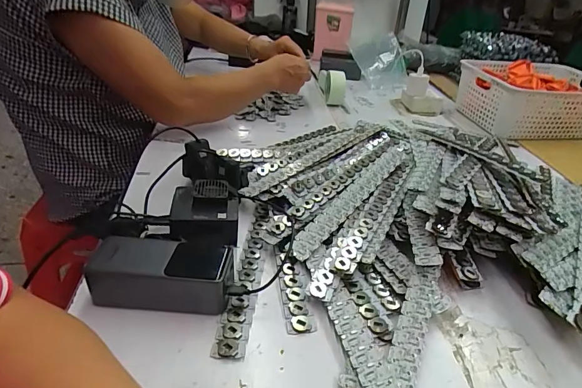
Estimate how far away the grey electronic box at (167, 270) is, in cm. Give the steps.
Edge pixels: (84, 269), (233, 280)
True size ~ 15.3 cm
Apparent size = sqrt((233 - 84)**2 + (280 - 269)**2) = 149 px
Focal length ~ 370 px
Depth = focal length * true size / apparent size = 370 * 15.3 / 149 = 38.0 cm
